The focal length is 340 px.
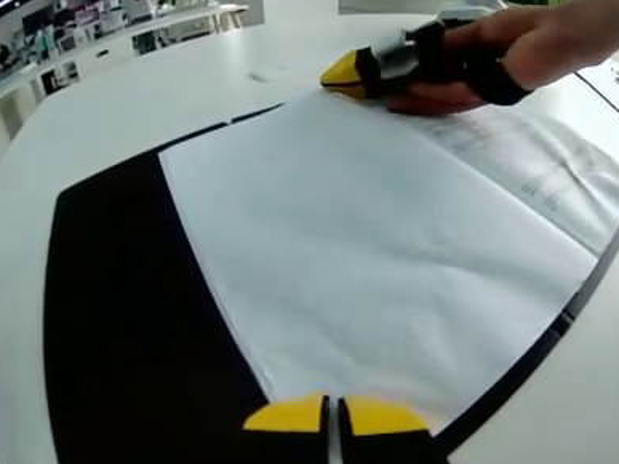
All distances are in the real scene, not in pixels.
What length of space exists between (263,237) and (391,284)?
7.7 cm

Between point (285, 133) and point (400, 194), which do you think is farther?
point (285, 133)

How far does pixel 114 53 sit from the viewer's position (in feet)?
5.486

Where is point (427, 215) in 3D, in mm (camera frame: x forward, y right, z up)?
(190, 69, 10)

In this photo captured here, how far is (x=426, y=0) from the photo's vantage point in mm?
2329

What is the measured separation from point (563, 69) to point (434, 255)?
175 mm

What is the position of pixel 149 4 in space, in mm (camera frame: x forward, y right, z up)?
(3196, -2076, 2876)

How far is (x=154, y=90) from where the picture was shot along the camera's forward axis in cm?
45.9

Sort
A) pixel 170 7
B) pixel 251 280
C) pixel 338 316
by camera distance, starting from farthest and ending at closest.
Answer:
pixel 170 7 → pixel 251 280 → pixel 338 316

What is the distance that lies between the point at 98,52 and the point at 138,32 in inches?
11.37

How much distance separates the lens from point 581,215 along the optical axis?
176mm

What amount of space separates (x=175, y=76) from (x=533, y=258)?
0.572 metres

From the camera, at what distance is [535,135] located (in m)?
0.261

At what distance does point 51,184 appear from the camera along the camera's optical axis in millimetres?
278

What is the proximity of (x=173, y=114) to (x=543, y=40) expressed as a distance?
376mm

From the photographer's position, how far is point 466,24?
0.754 ft

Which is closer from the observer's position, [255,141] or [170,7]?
[255,141]

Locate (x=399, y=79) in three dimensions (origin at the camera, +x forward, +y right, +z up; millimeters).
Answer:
(270, 77, 136)

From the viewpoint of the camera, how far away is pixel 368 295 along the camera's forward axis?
155 mm

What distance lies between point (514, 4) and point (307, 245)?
849 millimetres

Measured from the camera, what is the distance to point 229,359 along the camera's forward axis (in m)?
0.138

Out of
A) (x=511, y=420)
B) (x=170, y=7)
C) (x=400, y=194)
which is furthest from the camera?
(x=170, y=7)

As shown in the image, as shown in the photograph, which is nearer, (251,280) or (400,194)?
(251,280)
